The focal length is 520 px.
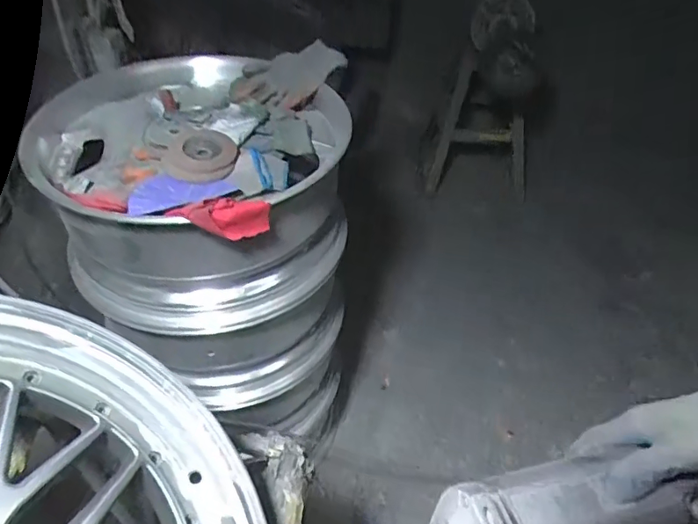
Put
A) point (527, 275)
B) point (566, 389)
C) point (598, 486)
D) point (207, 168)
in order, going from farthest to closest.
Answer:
point (527, 275)
point (566, 389)
point (207, 168)
point (598, 486)

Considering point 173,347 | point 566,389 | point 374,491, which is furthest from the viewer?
point 566,389

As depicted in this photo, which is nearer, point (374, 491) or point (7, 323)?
point (7, 323)

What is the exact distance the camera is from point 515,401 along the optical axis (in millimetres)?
1459

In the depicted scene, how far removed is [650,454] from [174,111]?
2.536 feet

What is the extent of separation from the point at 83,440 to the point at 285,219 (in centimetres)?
36.6

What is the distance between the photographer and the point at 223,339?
0.85m

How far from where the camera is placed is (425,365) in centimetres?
148.5

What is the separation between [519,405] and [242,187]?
3.472ft

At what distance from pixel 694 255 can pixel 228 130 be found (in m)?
1.63

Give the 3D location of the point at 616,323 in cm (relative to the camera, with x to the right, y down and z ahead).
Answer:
(85.2, 19.7, 166.1)

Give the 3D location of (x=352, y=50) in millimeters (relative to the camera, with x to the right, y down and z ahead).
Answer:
(11, -737, 1818)

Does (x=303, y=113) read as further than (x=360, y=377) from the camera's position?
No

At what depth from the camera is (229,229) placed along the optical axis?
2.206 feet

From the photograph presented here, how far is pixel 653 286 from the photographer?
67.08 inches

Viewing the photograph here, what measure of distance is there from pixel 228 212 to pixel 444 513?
423mm

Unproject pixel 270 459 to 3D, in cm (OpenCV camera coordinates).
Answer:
(-8.7, 21.8, 57.8)

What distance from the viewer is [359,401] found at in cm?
138.0

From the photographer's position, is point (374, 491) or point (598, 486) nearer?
point (598, 486)

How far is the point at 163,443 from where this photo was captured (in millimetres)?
493

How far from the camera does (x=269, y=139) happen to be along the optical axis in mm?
802

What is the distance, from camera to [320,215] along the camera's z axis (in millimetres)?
773

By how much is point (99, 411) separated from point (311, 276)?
429 mm
